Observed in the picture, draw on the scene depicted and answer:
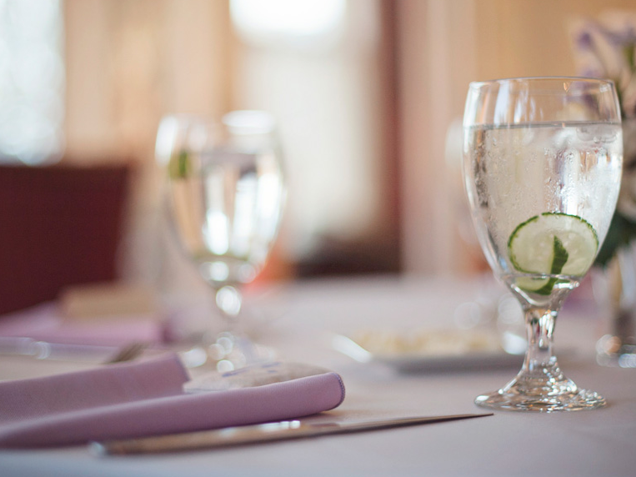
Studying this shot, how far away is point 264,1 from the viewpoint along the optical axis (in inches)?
202

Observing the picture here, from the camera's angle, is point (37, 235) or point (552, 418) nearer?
point (552, 418)

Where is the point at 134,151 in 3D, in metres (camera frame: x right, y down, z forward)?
(-0.93, -0.44, 4.20)

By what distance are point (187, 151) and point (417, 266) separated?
4832 mm

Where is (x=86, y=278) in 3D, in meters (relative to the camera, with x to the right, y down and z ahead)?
(-0.56, 0.10, 2.01)

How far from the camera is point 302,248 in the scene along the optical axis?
18.6 ft

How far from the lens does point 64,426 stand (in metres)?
0.42

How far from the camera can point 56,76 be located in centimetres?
434

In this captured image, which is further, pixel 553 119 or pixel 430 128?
pixel 430 128

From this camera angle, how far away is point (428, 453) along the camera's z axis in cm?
41

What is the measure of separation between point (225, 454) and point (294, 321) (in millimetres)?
739

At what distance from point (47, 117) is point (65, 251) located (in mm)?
2608

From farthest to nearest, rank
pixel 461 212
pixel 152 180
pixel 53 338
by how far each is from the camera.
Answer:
pixel 152 180 → pixel 461 212 → pixel 53 338

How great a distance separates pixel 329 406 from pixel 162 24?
4012 millimetres

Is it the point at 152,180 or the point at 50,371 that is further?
the point at 152,180

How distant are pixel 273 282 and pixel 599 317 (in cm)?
368

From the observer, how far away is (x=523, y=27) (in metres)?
5.10

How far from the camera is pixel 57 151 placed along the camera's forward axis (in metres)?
4.39

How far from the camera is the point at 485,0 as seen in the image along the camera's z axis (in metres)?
5.11

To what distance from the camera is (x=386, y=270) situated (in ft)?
19.8

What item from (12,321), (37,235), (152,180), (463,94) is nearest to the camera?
(12,321)

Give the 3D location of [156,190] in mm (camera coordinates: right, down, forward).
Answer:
(-819, -243, 4203)

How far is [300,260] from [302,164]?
0.66 meters
